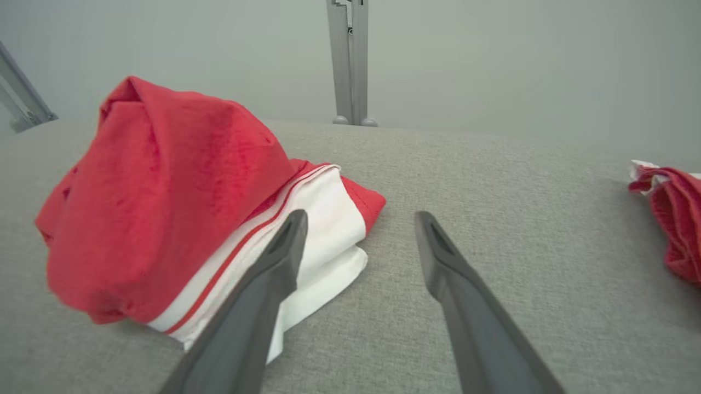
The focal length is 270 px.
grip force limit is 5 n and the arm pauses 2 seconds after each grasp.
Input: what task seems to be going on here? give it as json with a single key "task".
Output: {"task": "picking up or sorting crumpled cloth items"}
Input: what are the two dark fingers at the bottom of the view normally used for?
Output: they're normally used for gripping and picking things up.
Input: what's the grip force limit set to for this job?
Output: 5 n
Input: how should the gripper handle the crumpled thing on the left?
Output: pinch a loose fold gently and lift it slowly so it doesn't snag or slip.
Input: hey which is further back, the spot at pixel (x=204, y=253) or the spot at pixel (x=114, y=245)
Output: the spot at pixel (x=204, y=253)
